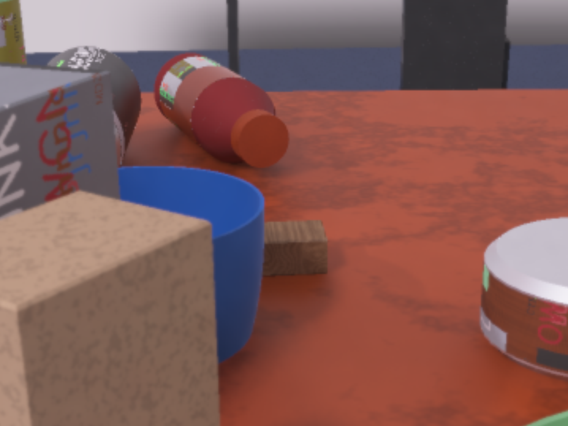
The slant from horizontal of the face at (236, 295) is 84°.
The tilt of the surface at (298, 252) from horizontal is 90°.
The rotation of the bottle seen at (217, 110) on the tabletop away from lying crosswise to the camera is 69°.
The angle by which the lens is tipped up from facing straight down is 71°.
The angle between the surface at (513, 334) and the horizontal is 90°.
